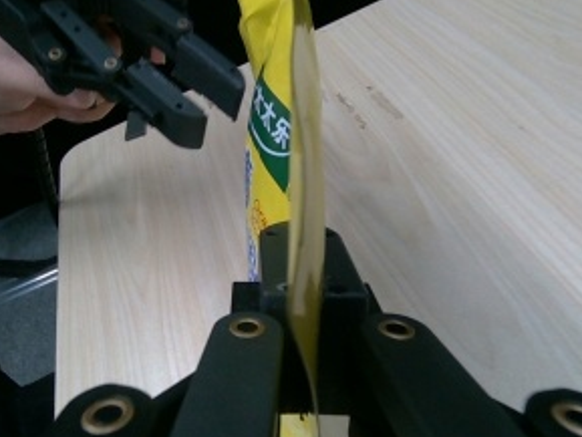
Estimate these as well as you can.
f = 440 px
> Please tell me the depth of pixel [361, 284] as seen from the camera. Answer in inches. Answer in JSON.
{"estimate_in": 3.1}
> Report the depth value at pixel [309, 377]. Answer in inches. Answer in JSON.
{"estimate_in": 2.9}
> Estimate how far from the lens pixel [258, 37] is. Answer in inches. Answer in JSON.
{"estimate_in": 4.6}
> Where along the depth axis is pixel [35, 254], counting from the camera? Answer in inches. Answer in JSON.
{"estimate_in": 52.5}
> From this vantage point, how far off is pixel [377, 286]? Answer in inches. Answer in JSON.
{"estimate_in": 10.0}
> Do you think pixel [556, 139] or pixel [500, 65] is closer to the camera? Answer in JSON.
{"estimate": "pixel [556, 139]"}
> How far do you reckon pixel [309, 377] is from pixel [361, 284]? Answer in inches. Answer in JSON.
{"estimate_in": 0.7}
